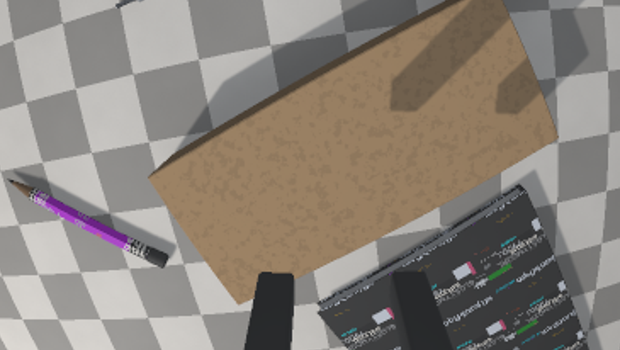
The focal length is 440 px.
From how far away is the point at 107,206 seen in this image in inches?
10.92

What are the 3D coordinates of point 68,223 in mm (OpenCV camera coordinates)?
(-171, 36, 283)

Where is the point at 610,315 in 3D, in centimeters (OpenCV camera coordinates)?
(25.2, 12.2, 30.4)

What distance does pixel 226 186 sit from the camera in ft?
0.725

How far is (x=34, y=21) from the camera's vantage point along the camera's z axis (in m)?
0.238

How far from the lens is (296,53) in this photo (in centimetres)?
24.4

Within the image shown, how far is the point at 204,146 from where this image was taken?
0.704ft

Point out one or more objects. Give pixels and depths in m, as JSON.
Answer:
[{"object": "book", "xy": [481, 310], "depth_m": 0.285}, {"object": "pencil", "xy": [92, 225], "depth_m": 0.273}, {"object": "box", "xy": [360, 145], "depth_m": 0.213}]

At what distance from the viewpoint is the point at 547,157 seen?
261 millimetres

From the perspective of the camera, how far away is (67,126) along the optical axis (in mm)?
260

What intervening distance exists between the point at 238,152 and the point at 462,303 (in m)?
0.183

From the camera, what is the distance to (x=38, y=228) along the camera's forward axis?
28.5cm
